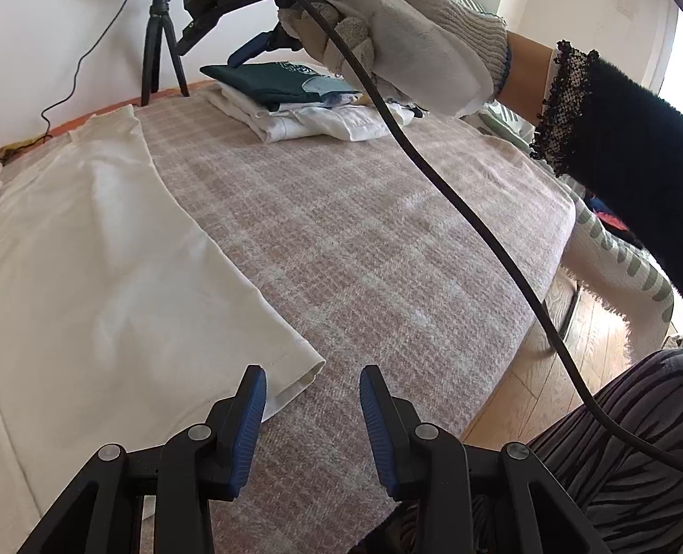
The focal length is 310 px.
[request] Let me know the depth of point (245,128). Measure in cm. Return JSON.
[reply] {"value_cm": 32.0}
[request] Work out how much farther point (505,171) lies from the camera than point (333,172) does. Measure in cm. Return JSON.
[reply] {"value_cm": 13.7}
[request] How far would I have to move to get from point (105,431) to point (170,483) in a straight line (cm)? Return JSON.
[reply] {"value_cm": 8.9}
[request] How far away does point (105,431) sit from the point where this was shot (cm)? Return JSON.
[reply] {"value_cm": 9.9}
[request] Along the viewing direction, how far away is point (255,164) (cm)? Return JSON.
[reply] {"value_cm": 27.0}
